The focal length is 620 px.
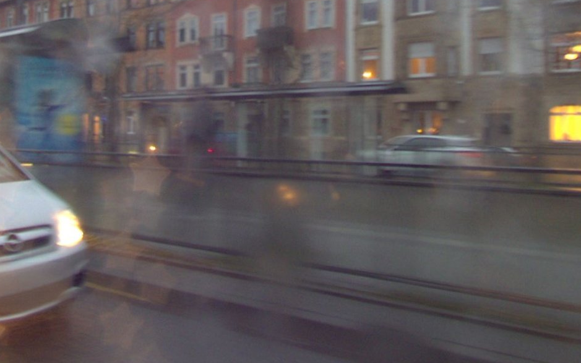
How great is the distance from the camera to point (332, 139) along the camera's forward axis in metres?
41.1

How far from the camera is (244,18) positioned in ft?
145

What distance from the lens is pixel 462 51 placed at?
1445 inches

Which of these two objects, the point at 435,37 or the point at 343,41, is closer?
the point at 435,37

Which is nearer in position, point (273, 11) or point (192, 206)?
point (192, 206)

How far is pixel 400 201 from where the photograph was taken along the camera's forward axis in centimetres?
1463

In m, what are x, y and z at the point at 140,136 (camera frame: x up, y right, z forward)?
(1.48, -5.17, 20.97)

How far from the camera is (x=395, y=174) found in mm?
17960

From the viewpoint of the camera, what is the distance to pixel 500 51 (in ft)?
118

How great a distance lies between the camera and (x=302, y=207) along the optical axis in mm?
12888

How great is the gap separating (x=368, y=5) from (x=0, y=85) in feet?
114

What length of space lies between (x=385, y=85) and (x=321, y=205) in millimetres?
26841

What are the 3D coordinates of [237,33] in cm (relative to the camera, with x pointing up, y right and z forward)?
(1048, -383, 4455)

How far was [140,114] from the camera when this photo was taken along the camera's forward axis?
20898 mm

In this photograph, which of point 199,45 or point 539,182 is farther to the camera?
point 199,45

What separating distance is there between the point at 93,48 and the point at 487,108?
30971 mm

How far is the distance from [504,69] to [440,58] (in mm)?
6937

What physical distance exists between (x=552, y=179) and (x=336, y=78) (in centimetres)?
2569

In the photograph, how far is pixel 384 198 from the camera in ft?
48.1

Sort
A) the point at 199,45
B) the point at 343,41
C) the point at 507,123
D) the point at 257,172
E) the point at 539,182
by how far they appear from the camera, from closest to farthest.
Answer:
the point at 257,172, the point at 539,182, the point at 507,123, the point at 343,41, the point at 199,45

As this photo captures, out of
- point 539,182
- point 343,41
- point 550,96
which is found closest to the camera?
point 539,182

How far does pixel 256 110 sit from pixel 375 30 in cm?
1007

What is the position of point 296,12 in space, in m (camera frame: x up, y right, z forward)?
(11.17, 0.46, 41.91)
